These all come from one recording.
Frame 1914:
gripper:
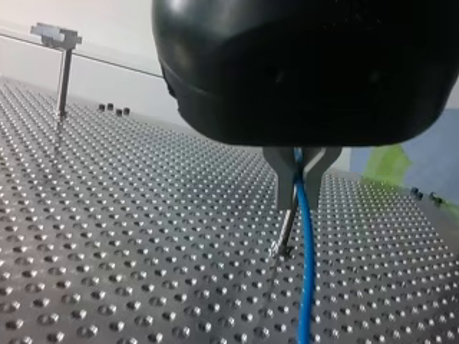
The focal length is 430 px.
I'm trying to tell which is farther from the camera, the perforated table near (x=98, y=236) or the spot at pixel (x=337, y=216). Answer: The spot at pixel (x=337, y=216) is farther.
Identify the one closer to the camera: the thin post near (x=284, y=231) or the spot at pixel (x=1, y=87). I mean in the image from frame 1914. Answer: Going with the thin post near (x=284, y=231).
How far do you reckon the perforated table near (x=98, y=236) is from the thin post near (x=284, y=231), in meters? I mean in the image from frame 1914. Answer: That's roughly 0.139 m.
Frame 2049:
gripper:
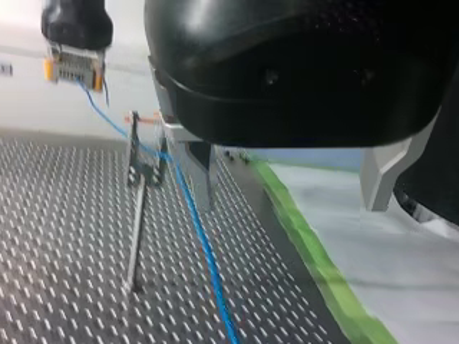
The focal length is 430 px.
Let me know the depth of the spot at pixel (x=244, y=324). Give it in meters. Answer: I'd estimate 0.396 m.
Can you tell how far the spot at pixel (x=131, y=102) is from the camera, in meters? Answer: The depth is 1.185 m.
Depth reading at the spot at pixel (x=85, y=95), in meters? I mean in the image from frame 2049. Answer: 1.161 m or so.
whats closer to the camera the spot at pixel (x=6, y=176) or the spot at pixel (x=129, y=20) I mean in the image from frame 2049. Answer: Pretty sure it's the spot at pixel (x=6, y=176).
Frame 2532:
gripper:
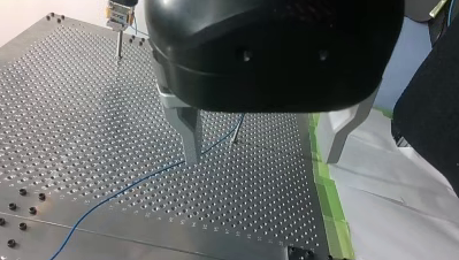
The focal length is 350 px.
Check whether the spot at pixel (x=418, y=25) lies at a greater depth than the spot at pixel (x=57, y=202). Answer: Yes.
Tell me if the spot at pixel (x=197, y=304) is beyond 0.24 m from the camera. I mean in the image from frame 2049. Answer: Yes.
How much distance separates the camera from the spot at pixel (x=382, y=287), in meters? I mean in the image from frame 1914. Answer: 0.327 m or so.
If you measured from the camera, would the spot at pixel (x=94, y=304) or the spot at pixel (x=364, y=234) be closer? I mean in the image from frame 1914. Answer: That's the spot at pixel (x=94, y=304).
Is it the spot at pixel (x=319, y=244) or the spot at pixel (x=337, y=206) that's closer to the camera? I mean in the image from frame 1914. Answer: Going with the spot at pixel (x=319, y=244).
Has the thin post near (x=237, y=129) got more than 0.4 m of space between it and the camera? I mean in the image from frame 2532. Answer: Yes.
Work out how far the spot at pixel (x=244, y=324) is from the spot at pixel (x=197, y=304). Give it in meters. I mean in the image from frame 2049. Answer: Approximately 0.049 m.
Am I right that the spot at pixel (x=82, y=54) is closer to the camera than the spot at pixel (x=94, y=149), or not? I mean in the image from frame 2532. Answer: No.
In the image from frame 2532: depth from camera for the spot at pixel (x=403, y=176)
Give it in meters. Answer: That's 0.913 m.
